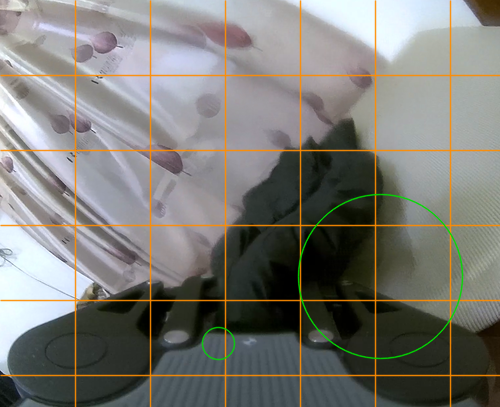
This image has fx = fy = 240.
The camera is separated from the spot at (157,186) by 87.7 cm.
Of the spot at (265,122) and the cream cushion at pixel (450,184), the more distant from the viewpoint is the spot at (265,122).
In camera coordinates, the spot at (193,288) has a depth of 8.2 cm.
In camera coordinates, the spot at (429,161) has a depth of 23.9 cm.
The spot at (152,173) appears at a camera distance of 84.9 cm.
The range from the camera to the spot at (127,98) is 66.7 cm.
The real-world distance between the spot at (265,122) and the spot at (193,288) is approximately 65.1 cm.
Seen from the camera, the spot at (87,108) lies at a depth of 64.6 cm.
